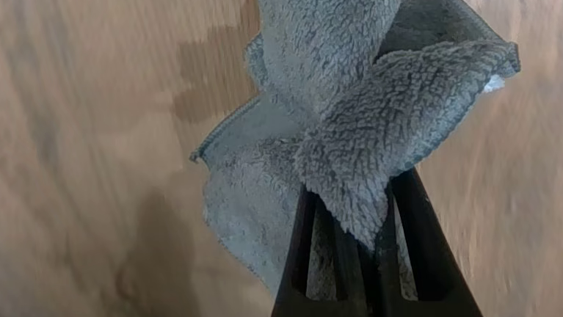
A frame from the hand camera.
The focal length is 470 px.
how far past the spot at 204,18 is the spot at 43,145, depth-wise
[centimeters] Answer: 5.2cm
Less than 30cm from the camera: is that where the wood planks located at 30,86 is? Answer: no
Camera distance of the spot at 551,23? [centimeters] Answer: 32.7cm
